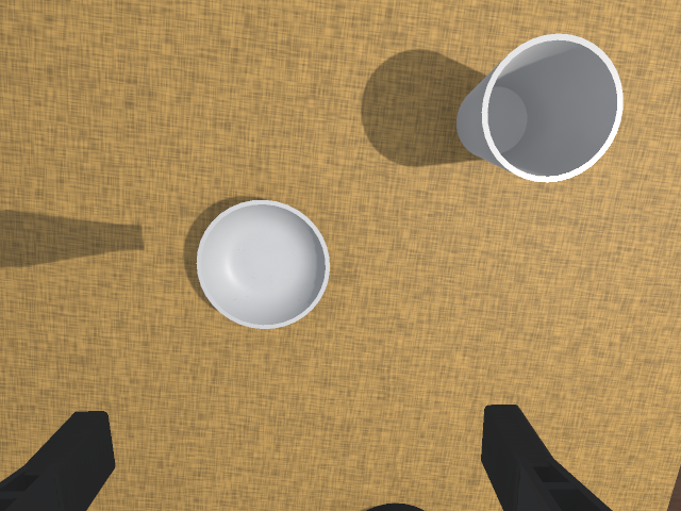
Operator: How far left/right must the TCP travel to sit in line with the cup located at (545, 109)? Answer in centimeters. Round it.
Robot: right 14 cm
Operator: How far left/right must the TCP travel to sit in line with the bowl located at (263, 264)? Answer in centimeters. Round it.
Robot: left 4 cm
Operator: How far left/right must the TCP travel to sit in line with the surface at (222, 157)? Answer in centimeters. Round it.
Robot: left 7 cm
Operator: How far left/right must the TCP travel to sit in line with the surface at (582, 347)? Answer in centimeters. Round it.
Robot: right 20 cm
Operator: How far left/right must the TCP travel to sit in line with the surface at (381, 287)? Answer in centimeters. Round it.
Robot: right 4 cm
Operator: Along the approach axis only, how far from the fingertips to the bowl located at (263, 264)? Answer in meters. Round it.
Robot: about 0.23 m
